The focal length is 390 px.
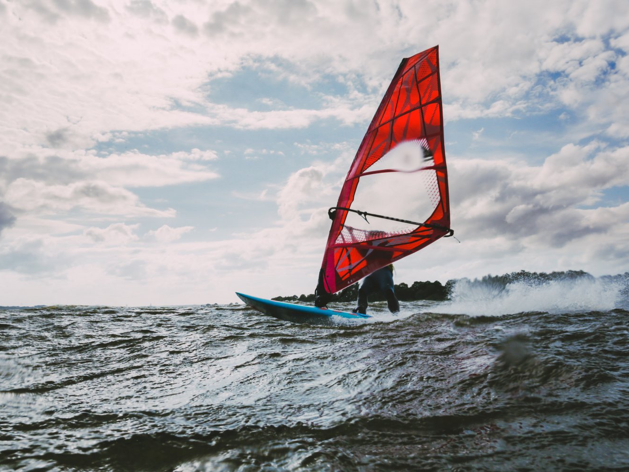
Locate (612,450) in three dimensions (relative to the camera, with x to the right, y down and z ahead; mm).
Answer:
(1293, 930, 1662)

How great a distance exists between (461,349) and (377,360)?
0.83 meters

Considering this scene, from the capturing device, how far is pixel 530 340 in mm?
3808

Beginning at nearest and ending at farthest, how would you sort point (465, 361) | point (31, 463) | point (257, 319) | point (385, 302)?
point (31, 463)
point (465, 361)
point (257, 319)
point (385, 302)

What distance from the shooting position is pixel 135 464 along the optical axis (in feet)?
6.39

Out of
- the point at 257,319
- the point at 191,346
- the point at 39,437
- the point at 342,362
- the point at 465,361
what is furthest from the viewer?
the point at 257,319

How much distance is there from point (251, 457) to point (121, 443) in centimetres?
81

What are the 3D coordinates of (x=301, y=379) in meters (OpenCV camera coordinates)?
(-0.11, 1.22, 3.36)

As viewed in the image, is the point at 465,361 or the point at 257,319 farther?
the point at 257,319

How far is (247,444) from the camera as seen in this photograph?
204 cm

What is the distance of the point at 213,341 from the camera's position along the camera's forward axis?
19.9ft

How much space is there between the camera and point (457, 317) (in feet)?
21.5

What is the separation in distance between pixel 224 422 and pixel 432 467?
129 cm

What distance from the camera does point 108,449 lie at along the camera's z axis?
212 centimetres

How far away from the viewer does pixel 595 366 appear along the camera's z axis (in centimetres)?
278

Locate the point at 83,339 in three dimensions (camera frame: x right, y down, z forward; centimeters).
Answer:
(-378, 169, 661)

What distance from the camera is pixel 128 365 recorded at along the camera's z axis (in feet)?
14.9

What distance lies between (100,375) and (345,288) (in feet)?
19.6

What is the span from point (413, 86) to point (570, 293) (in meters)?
7.25

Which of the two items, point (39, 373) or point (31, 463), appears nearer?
point (31, 463)

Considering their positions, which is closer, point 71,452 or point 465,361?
point 71,452

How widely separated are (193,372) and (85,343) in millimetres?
3115

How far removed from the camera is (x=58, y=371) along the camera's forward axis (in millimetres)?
4339
